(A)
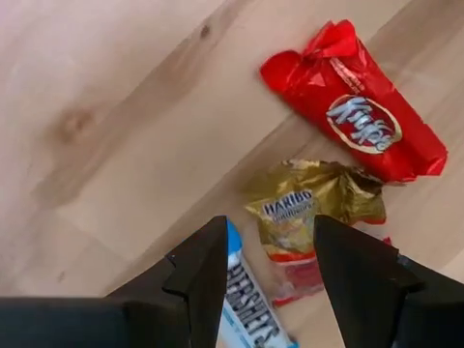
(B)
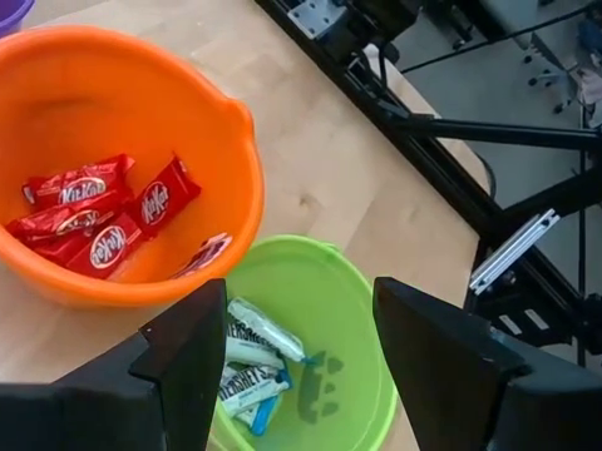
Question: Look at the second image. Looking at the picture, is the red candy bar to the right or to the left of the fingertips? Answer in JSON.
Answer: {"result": "left"}

